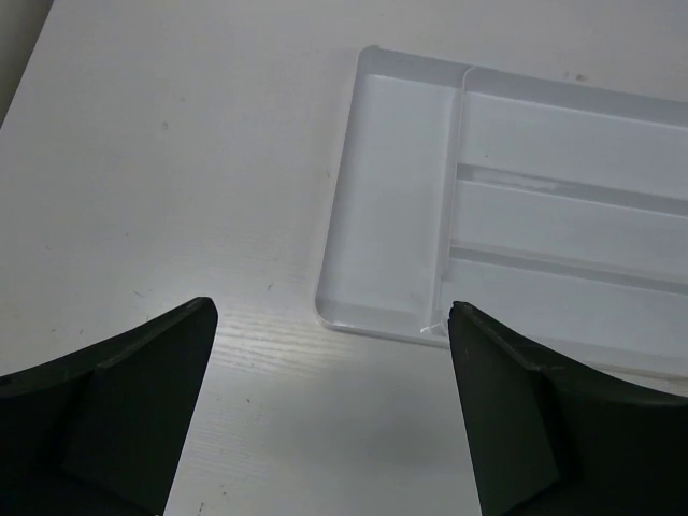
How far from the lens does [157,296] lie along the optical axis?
14.69 inches

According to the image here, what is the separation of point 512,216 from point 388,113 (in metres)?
0.159

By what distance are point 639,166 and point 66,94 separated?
0.581 metres

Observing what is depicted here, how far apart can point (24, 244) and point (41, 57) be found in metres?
0.200

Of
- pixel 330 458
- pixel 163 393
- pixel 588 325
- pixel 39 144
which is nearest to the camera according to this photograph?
pixel 163 393

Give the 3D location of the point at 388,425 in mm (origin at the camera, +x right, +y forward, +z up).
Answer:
(37, 354, -137)

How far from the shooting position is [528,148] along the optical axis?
42.1cm

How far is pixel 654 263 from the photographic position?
0.396 meters

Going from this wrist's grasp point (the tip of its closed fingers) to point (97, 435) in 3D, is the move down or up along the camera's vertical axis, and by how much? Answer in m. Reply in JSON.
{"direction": "down", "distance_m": 0.017}

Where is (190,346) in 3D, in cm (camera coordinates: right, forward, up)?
(-4.6, 12.7, -2.6)

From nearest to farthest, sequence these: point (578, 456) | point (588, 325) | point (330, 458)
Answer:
1. point (578, 456)
2. point (330, 458)
3. point (588, 325)

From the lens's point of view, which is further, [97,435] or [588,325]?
[588,325]

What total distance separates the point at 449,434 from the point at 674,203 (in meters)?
0.317

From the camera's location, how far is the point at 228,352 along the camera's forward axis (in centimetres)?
36.4

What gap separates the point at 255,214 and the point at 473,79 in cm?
25.3

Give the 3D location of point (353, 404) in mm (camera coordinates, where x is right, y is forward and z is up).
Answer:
(8, 357, -121)

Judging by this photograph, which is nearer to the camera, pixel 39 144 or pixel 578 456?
pixel 578 456

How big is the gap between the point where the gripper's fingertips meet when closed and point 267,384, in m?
0.234

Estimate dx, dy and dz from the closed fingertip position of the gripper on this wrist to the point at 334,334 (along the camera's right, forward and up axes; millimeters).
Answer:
(-2, 221, -47)

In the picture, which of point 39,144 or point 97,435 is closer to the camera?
point 97,435

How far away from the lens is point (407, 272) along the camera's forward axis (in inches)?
15.14

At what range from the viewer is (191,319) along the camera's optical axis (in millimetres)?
128

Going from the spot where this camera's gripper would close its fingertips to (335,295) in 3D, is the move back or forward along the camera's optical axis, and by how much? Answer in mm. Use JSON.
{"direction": "forward", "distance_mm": 227}

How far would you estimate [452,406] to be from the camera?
359 millimetres

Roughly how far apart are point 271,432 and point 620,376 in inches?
12.12

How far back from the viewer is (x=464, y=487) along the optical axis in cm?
34.4

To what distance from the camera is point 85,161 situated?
1.318ft
